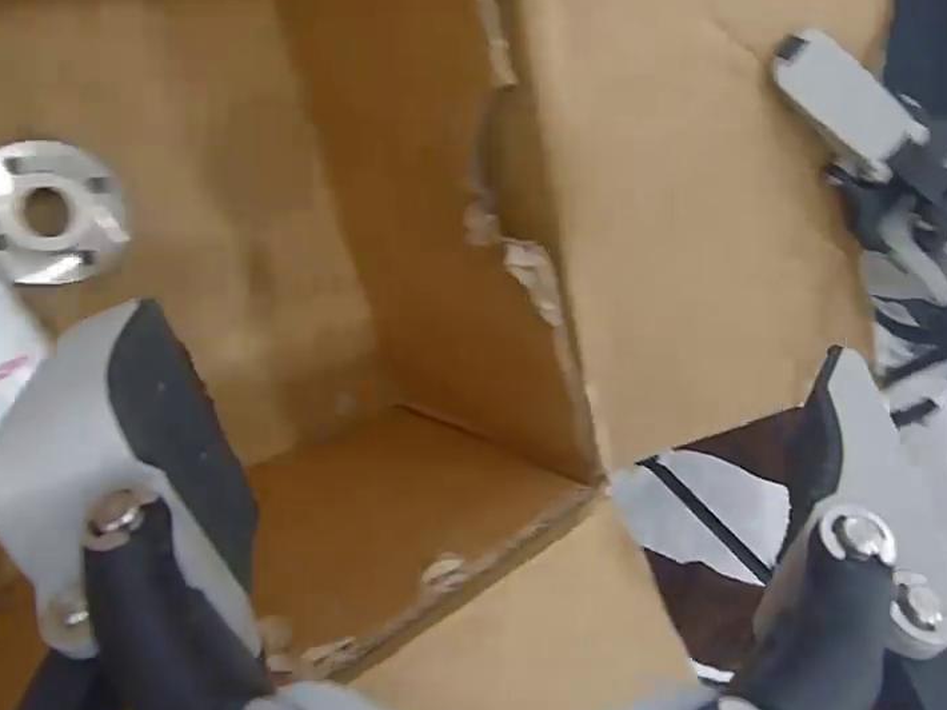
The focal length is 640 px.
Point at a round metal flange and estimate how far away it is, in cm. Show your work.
Position in the image: (43, 206)
Edge pixels: (18, 141), (65, 283)
Size in the image = sqrt((65 - 18)^2 + (283 - 141)^2) = 150 px
Real size: about 4.9 cm
Depth = focal length * real size / size in the image = 640 * 4.9 / 150 = 20.9 cm
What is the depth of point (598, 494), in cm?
21.5
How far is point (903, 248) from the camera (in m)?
0.23
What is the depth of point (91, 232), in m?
0.22
